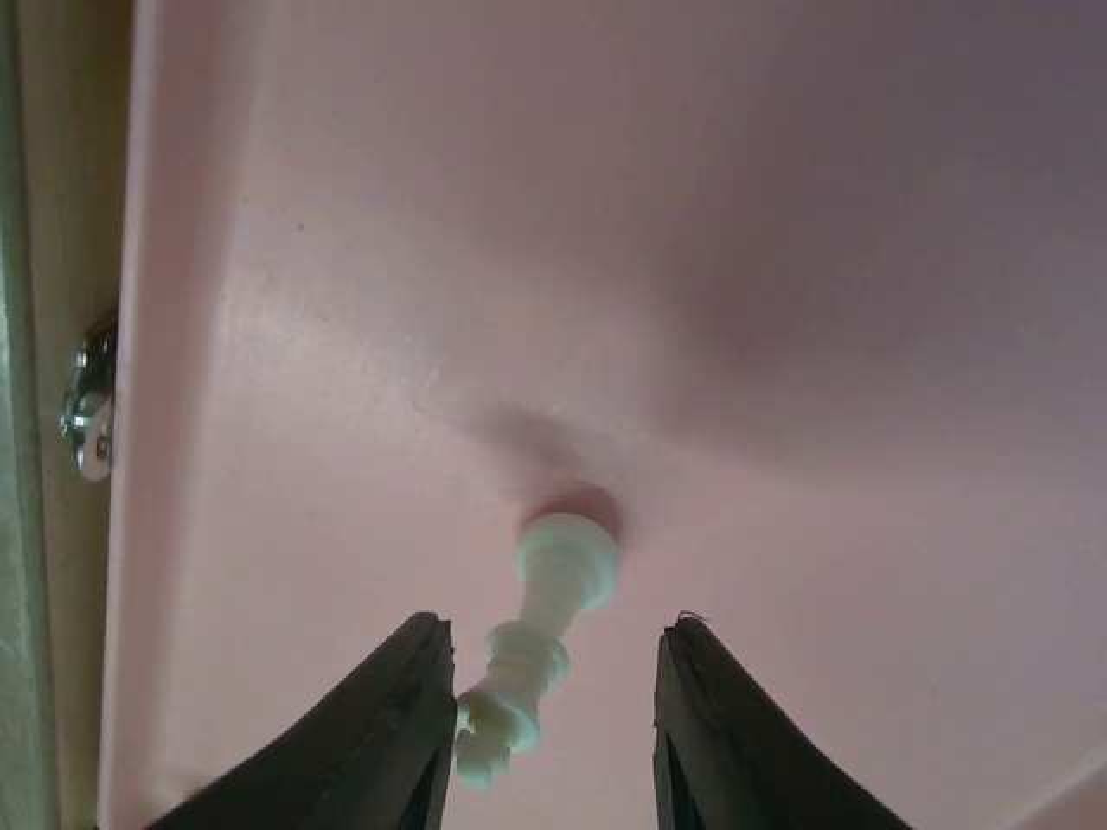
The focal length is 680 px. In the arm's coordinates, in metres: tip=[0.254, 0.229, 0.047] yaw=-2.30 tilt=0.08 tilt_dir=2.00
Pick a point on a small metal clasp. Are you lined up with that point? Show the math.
Small metal clasp: pixel (90, 389)
Spot straight below the gripper: (568, 535)
Offset right in the image: about -0.073 m
Offset up in the image: about 0.029 m
Image right, in the arm's axes = (cos(yaw), sin(yaw)) = (cos(-2.30), sin(-2.30)) = (-0.666, -0.746)
Image up, in the arm's axes = (-sin(yaw), cos(yaw)) = (0.746, -0.666)
Move = offset right * image right + offset up * image up = -0.073 * (-0.666, -0.746) + 0.029 * (0.746, -0.666) = (0.070, 0.035) m
Target = tip + move = (0.254, 0.229) + (0.070, 0.035) = (0.324, 0.264) m
Length of the move = sqrt(0.070^2 + 0.035^2) = 0.078 m
Lined up (within 0.02 m)? 0.078 >= 0.02, so no
